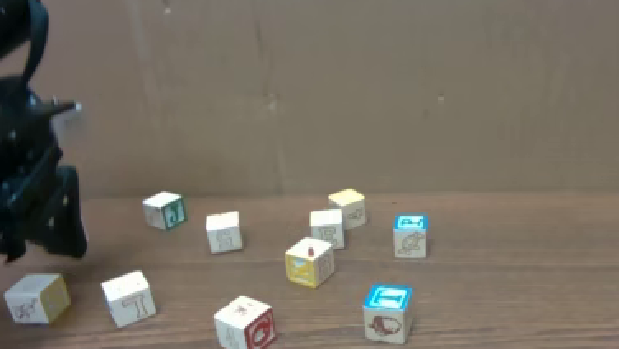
A box must be placed so both the wooden cube located at (244, 320) and the pale cube located at (125, 290) are to its left in the image. Which one should it sit just beside, the pale cube located at (125, 290) or the wooden cube located at (244, 320)?
the wooden cube

Suppose the camera were aimed squarely at the pale cube located at (125, 290). Which way, left or right, should it pan to center the wooden cube located at (244, 320)?
right

If both were the same real size, which would look smaller in the photo: the wooden cube located at (244, 320) or the green-faced cube located at (163, 206)?
the green-faced cube

